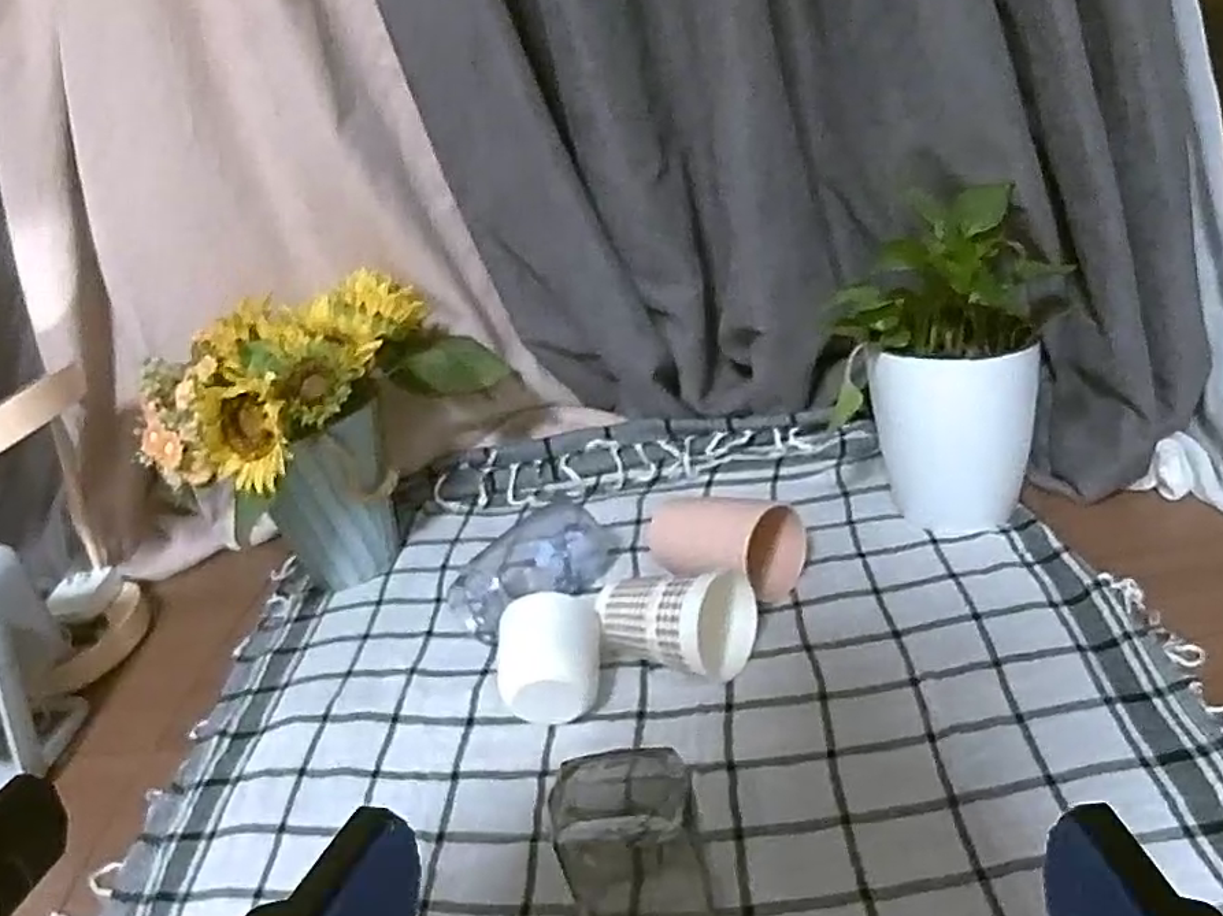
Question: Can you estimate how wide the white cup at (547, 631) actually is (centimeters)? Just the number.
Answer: 6.3

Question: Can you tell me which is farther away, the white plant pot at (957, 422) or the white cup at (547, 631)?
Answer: white plant pot

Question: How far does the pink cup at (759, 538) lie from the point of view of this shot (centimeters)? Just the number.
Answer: 63.4

